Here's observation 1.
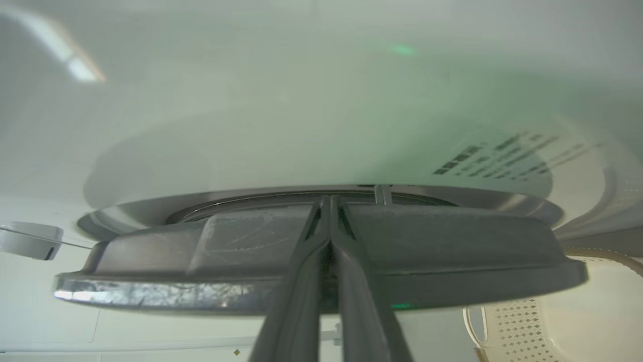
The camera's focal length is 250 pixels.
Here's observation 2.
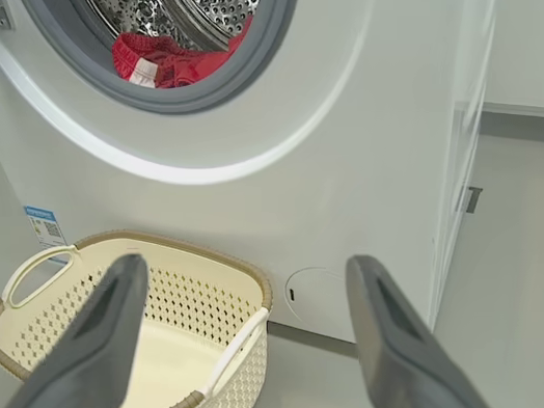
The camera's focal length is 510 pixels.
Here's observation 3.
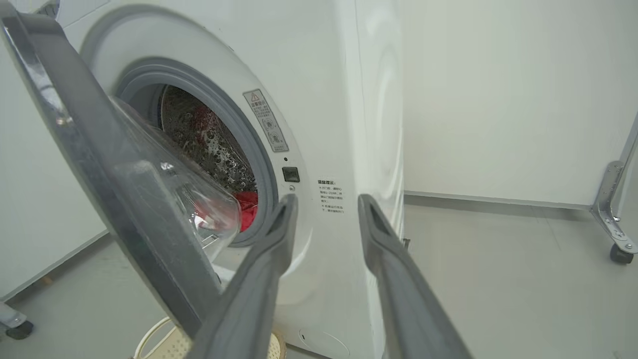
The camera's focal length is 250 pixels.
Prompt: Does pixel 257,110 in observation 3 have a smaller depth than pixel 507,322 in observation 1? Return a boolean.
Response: True

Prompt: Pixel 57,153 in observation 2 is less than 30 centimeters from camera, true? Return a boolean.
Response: False

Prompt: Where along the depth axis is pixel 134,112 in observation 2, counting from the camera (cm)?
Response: ~57.9 centimeters.

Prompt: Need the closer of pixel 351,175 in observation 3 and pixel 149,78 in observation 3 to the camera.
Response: Pixel 351,175 in observation 3.

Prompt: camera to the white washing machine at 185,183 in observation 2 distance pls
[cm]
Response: ~57.8 centimeters.

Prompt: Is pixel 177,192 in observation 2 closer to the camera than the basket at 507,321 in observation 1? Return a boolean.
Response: False

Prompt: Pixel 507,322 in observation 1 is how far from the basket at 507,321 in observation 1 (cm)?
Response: ~0.2 centimeters.

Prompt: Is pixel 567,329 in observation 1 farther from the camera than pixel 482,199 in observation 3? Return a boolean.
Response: False

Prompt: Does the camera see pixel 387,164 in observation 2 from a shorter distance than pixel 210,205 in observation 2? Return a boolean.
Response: True

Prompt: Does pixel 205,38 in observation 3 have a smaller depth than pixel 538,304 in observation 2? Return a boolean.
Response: True

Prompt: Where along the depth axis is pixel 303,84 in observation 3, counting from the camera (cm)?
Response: ~23.7 centimeters.

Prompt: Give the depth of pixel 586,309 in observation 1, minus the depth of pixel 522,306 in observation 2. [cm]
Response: -34.8 centimeters.

